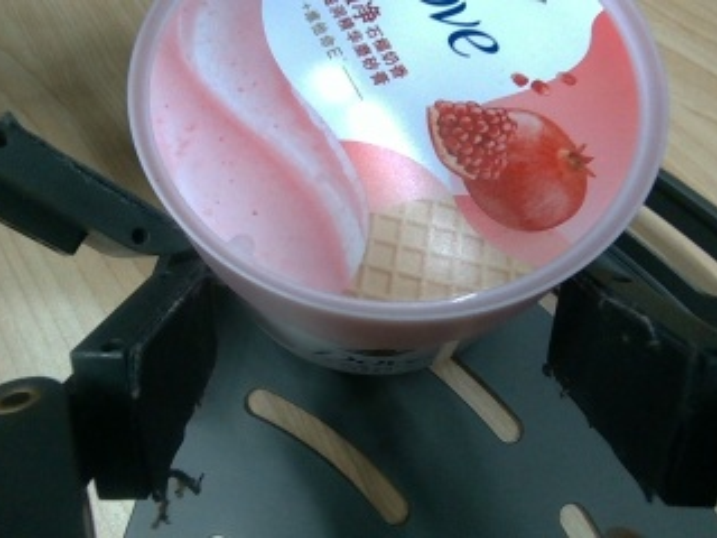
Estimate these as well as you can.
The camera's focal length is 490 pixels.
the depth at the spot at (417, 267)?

8.2 centimeters.

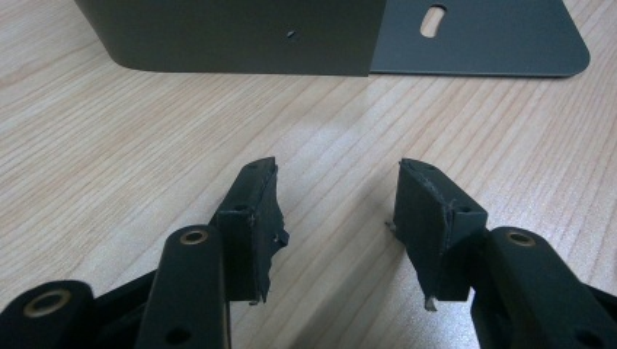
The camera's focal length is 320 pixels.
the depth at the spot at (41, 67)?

13.9 centimeters.

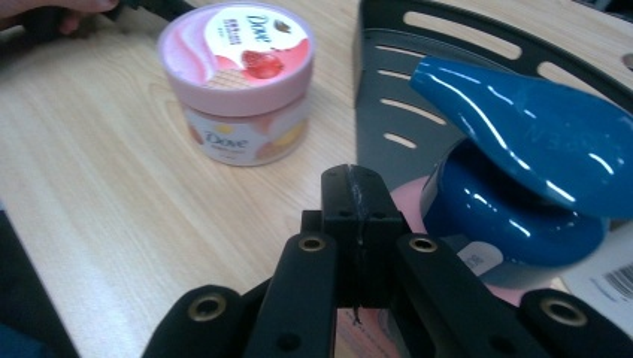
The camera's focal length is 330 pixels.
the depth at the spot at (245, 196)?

21.9 centimeters.

